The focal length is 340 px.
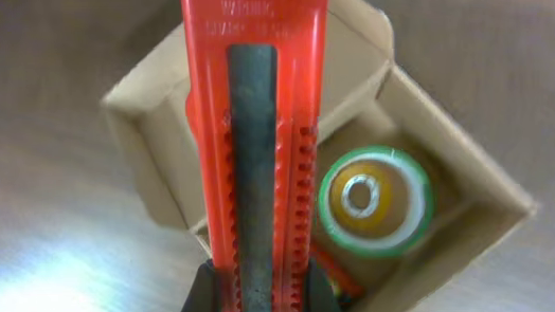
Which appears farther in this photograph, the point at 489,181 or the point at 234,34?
the point at 489,181

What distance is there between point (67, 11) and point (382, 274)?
467 mm

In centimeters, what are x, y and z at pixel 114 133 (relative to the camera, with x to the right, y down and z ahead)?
(-13.3, -1.8, 27.5)

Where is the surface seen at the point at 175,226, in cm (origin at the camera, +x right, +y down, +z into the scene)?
(-7.5, 5.2, 24.9)

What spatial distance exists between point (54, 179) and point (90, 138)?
0.066 metres

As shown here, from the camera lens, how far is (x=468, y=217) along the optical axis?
309mm

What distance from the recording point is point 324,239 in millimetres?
335

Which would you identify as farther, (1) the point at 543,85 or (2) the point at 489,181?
(1) the point at 543,85

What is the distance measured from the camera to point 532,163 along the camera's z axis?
318 mm

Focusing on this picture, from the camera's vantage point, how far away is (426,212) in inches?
11.13

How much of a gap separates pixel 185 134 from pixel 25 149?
251mm

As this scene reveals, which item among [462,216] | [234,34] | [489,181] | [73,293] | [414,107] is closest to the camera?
[234,34]

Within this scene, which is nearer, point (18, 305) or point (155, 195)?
point (155, 195)

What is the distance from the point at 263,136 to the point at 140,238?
346 mm

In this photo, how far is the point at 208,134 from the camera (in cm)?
6.6

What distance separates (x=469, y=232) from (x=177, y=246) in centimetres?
27.4

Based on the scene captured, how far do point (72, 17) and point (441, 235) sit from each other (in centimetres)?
47.6

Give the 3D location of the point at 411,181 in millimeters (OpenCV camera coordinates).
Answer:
(113, 21, 296)

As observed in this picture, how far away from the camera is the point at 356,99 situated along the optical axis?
0.269 metres

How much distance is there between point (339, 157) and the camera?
0.341 metres

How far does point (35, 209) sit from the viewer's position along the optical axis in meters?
0.390

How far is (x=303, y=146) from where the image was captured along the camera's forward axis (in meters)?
0.066

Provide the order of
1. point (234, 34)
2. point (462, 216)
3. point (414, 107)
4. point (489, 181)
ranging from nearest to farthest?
point (234, 34) → point (489, 181) → point (414, 107) → point (462, 216)
